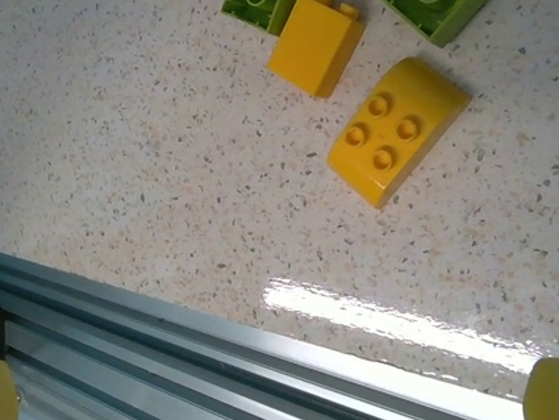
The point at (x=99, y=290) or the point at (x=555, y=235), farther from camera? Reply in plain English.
The more distant is the point at (x=99, y=290).

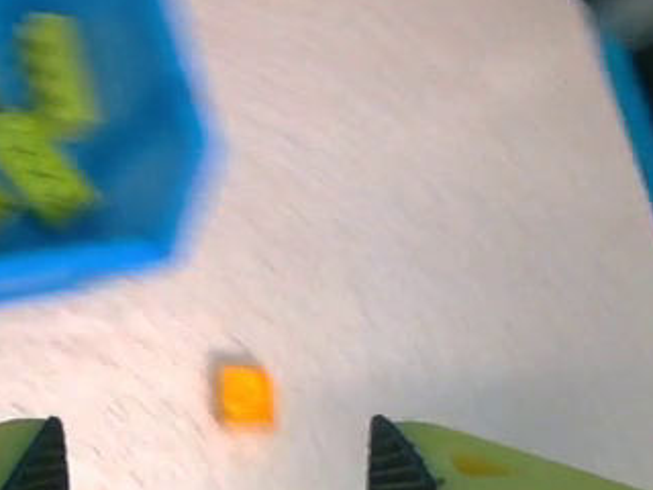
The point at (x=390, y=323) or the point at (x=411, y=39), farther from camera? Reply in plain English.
The more distant is the point at (x=411, y=39).

